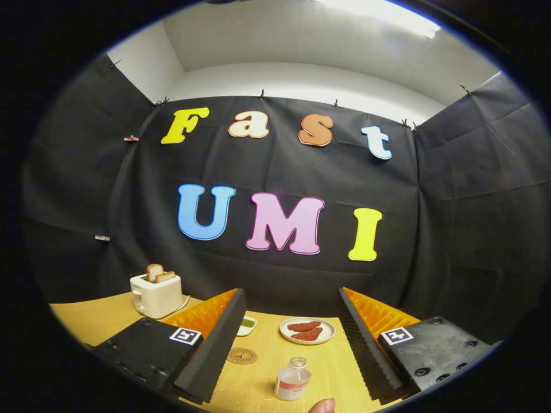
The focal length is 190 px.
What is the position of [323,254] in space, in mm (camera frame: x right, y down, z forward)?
(223, 256, 827)

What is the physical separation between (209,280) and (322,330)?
59.2cm

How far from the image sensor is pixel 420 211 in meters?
0.83

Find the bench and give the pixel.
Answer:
(95, 321)

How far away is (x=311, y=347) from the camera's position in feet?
1.34

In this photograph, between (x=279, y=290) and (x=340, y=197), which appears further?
(x=340, y=197)

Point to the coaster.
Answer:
[242,355]

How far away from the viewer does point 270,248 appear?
845 millimetres

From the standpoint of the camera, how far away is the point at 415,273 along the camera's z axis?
0.74m

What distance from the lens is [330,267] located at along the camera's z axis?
31.94 inches

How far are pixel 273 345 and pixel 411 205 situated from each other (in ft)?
3.36

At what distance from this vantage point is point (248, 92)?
3.785 feet

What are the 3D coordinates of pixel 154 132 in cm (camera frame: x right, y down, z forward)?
(-89.6, -62.1, 105.8)

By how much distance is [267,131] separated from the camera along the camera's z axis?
99.4cm

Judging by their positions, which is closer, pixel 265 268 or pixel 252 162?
pixel 265 268

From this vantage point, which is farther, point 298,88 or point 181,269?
point 298,88

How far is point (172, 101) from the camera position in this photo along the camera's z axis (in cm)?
112.8

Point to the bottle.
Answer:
(292,380)

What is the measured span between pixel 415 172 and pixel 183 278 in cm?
150.7

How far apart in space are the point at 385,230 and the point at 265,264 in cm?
63.0
